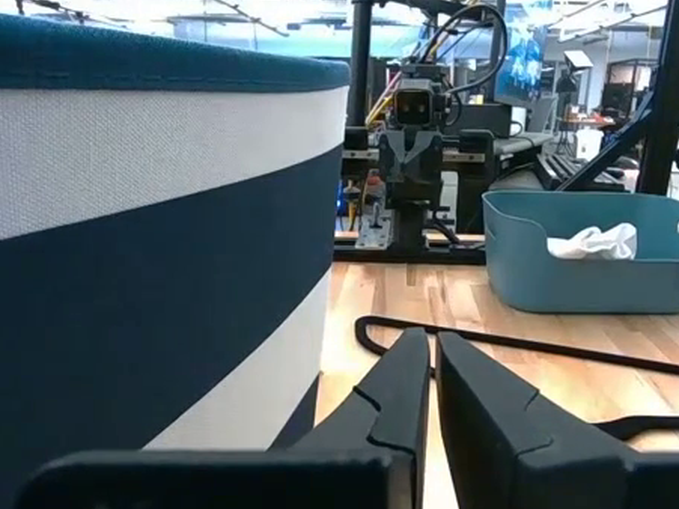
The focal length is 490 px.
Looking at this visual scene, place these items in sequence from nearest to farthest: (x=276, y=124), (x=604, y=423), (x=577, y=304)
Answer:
(x=276, y=124) < (x=604, y=423) < (x=577, y=304)

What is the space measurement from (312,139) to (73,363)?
0.126 meters

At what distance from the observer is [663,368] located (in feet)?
1.188

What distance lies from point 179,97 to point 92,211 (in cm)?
3.7

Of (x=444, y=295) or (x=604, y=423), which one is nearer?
(x=604, y=423)

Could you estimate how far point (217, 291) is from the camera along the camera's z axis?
0.514 ft

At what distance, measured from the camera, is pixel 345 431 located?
63 millimetres

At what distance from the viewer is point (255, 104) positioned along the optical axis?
15.9 cm

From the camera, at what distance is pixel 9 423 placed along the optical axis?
102mm

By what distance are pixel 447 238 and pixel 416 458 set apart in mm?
607

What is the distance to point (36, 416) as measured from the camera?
0.107m

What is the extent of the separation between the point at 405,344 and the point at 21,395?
78 millimetres

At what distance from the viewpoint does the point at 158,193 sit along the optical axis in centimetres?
12.7

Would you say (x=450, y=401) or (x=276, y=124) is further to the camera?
(x=276, y=124)

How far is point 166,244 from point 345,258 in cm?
49.2

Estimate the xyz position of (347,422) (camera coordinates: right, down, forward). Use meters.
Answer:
(0.001, 0.023, 0.065)

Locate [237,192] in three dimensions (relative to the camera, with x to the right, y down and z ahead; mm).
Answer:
(-32, -20, 159)

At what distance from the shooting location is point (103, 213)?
11.3 cm

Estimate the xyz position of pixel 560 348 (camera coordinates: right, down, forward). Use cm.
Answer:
(18.6, 7.9, 39.2)

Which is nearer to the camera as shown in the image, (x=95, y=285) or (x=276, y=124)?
(x=95, y=285)

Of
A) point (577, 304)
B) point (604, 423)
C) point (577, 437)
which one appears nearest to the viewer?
point (577, 437)

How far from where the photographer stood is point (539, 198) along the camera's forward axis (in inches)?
21.31

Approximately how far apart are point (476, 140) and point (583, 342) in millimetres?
348
